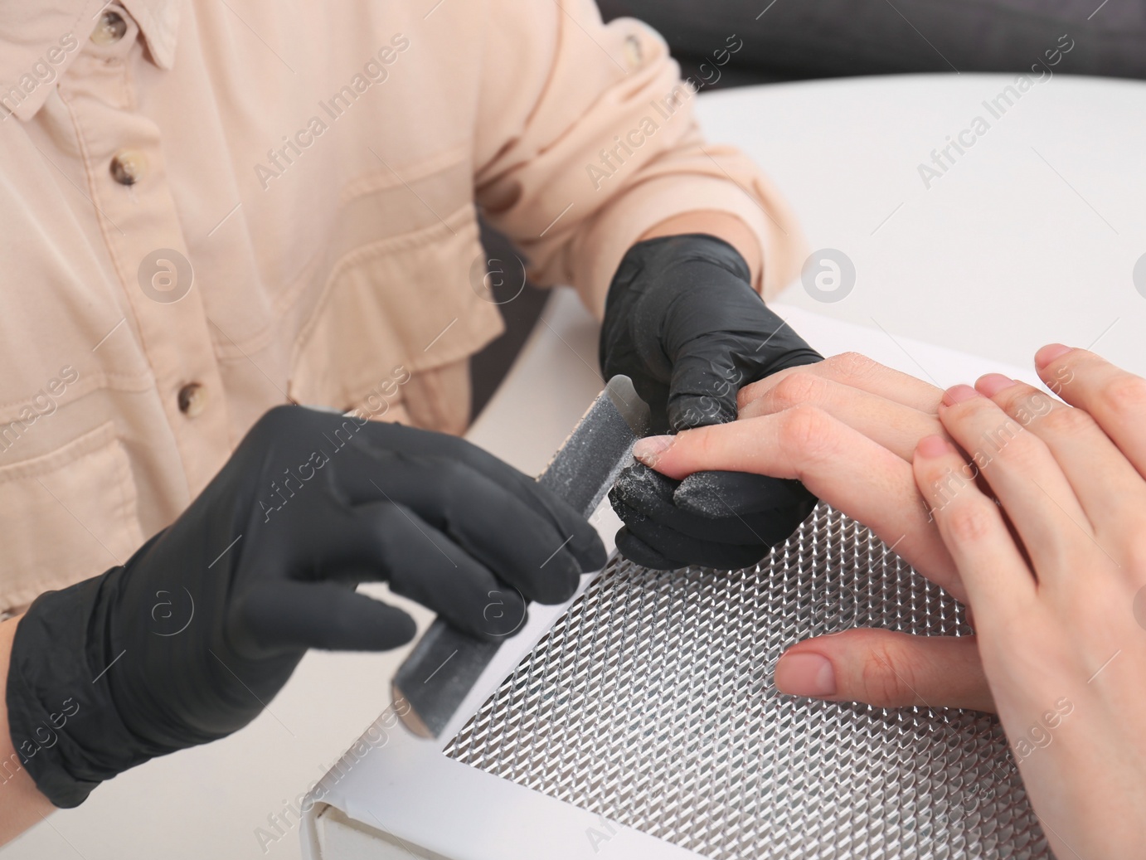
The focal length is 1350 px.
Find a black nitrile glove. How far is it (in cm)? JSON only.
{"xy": [696, 385], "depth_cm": 55.9}
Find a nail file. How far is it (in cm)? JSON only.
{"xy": [580, 490], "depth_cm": 47.4}
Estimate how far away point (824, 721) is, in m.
0.438
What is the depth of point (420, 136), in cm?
69.1
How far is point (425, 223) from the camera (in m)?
0.727
